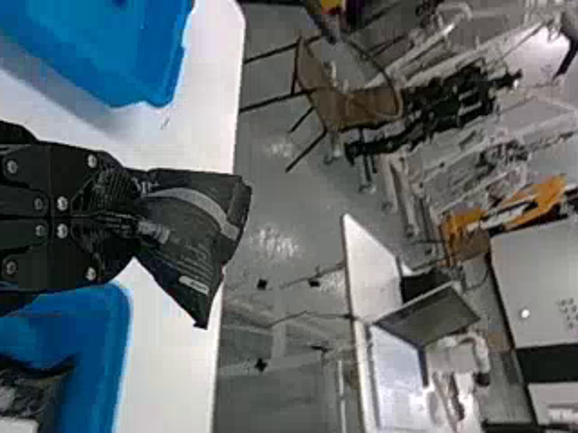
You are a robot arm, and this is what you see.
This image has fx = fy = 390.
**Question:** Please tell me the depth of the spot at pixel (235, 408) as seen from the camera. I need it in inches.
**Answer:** 60.2in

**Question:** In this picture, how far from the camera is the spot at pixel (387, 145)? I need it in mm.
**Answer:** 3338mm

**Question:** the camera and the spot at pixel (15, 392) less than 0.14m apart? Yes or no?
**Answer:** no

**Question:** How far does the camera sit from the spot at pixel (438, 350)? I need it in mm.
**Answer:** 1351mm

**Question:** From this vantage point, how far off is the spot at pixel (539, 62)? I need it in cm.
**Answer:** 428.2cm

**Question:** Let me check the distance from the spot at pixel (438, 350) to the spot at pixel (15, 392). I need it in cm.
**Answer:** 133.4cm

